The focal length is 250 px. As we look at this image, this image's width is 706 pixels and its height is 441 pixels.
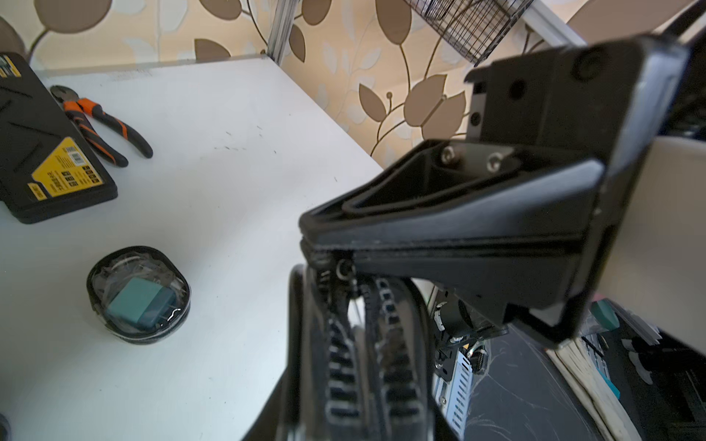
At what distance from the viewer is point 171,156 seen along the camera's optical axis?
1.317 ft

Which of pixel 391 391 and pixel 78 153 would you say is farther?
pixel 78 153

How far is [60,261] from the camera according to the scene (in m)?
0.273

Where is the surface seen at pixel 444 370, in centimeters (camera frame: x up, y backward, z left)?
(-24.8, -43.4, -16.2)

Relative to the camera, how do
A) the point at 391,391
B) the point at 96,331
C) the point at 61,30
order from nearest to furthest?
1. the point at 391,391
2. the point at 96,331
3. the point at 61,30

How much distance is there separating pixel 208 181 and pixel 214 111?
0.569 ft

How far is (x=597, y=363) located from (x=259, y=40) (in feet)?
4.166

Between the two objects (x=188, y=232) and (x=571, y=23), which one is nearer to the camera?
(x=188, y=232)

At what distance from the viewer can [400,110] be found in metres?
0.657

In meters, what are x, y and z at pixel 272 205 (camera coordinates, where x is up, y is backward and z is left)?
(0.024, -0.447, 0.144)

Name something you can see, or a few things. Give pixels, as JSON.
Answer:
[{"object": "zip slider", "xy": [344, 269]}]

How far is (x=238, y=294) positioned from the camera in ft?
1.126

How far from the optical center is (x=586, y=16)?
422mm

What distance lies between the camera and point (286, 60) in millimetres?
757

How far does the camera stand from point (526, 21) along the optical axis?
0.446m

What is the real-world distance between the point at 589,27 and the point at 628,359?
0.957m

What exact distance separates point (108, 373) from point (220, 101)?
466 mm

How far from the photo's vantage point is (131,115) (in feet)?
1.329
